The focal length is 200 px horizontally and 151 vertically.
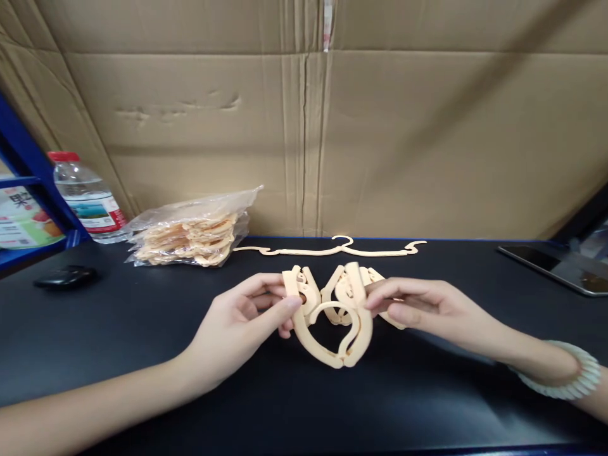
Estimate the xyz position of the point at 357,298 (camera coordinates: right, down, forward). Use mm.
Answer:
(53, 92, 200)

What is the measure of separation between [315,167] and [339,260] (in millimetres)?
255

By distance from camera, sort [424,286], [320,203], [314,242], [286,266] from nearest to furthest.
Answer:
[424,286] < [286,266] < [320,203] < [314,242]

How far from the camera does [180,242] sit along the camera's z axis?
0.372m

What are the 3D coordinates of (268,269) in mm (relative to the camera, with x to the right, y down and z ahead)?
(-67, 103, 386)

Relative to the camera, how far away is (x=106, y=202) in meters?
0.392

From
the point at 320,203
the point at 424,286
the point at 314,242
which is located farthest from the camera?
the point at 314,242

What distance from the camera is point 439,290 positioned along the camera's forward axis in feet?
0.604

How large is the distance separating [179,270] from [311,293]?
0.281 m

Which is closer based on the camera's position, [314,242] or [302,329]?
[302,329]

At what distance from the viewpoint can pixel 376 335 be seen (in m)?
0.241

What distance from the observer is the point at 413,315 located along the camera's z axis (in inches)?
6.53

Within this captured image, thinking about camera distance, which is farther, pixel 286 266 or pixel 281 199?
pixel 281 199

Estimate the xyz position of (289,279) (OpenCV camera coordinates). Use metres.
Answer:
(-0.015, 0.067, 0.200)

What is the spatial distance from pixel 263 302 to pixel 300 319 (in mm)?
46

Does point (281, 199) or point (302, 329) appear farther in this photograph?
point (281, 199)

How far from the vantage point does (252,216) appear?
1.573ft

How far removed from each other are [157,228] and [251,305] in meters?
0.238

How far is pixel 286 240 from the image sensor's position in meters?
0.502

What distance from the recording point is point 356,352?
195mm

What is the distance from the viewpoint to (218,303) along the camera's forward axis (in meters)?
0.183

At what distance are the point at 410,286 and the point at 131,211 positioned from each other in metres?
0.575

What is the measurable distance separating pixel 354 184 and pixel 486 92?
277mm
